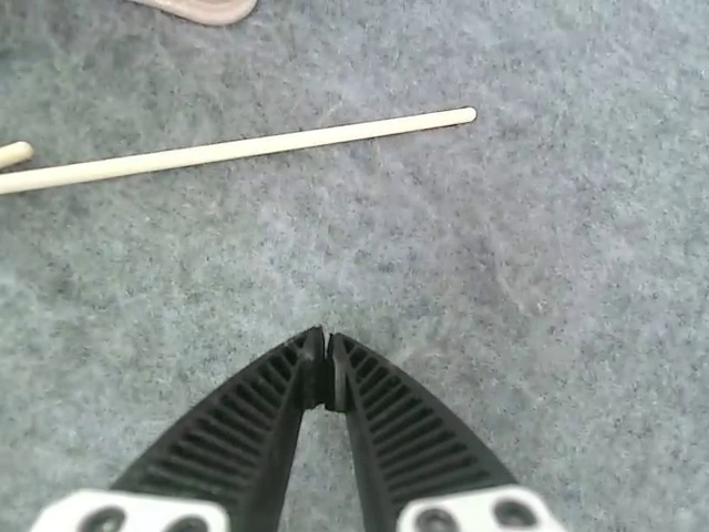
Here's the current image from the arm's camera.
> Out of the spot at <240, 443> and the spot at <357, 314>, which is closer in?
the spot at <240, 443>
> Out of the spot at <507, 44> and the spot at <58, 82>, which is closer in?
the spot at <58, 82>
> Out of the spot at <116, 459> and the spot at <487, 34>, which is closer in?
the spot at <116, 459>
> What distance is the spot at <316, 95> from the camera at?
19.2 centimeters
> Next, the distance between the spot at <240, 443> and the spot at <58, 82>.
14.4 centimeters
